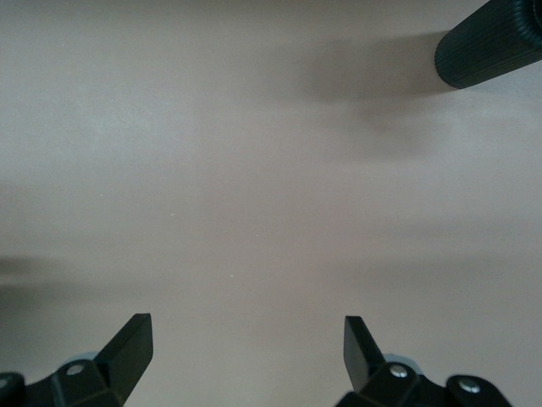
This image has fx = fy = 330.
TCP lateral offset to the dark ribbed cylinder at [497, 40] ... right 27.6 centimeters
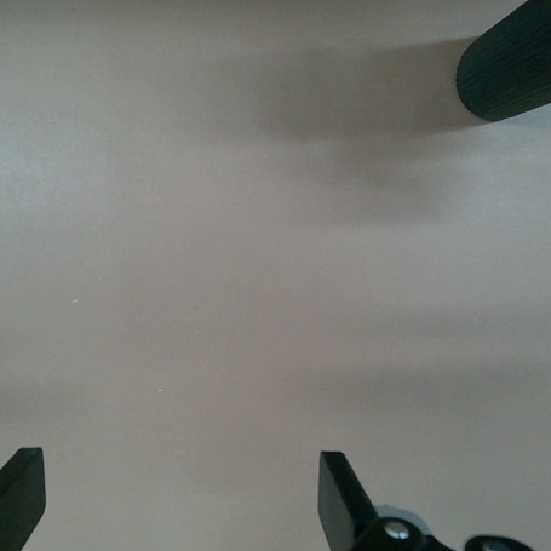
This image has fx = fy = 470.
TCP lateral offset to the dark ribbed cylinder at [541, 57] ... right 28.2 centimeters
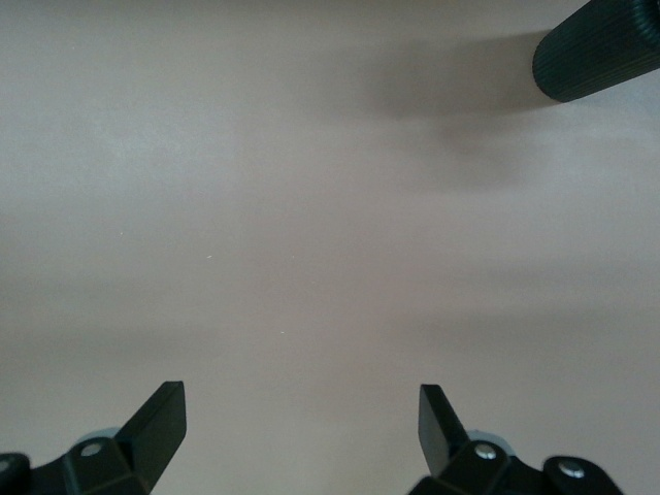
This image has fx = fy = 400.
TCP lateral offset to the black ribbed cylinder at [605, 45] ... right 27.6 centimeters
